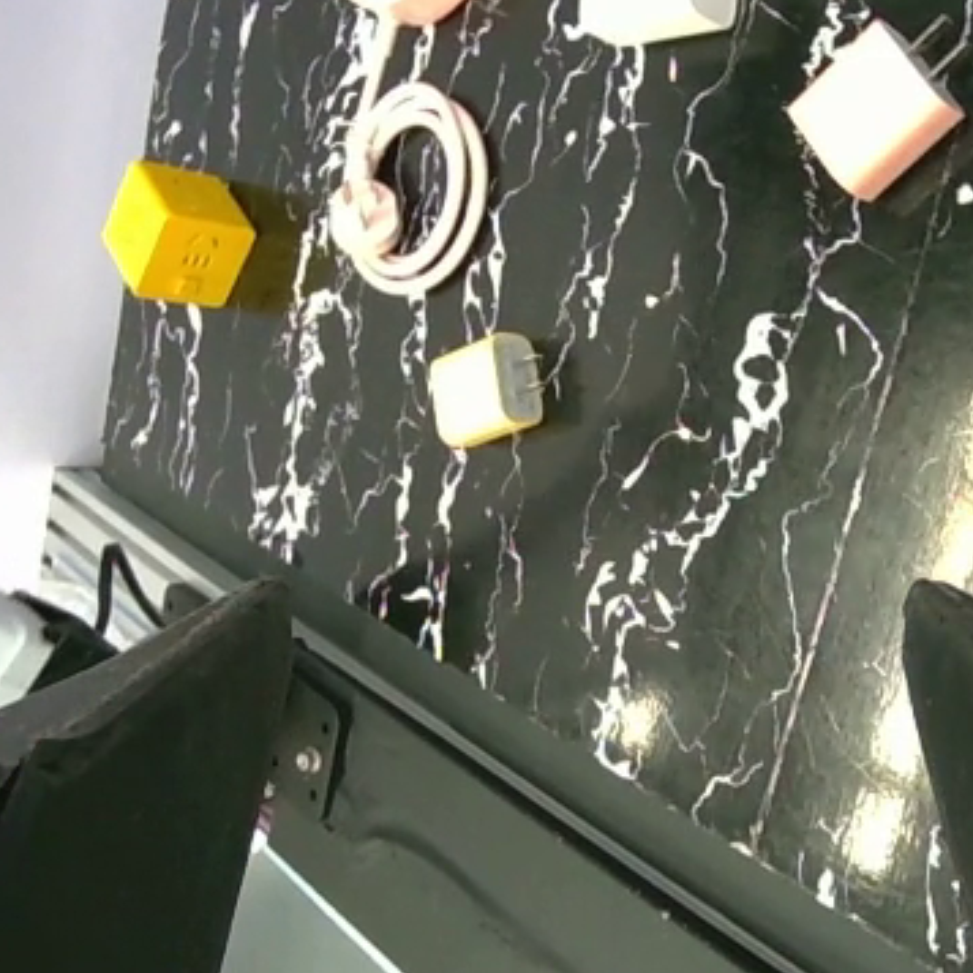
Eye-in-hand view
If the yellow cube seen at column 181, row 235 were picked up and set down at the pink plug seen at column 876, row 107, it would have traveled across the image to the right.
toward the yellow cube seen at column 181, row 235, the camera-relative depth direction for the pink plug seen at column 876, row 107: farther
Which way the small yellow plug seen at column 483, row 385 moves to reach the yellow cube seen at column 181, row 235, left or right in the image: left.
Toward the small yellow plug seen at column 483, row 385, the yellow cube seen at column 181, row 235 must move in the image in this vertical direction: down.
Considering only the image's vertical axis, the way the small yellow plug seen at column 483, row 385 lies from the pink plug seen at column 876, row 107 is down.
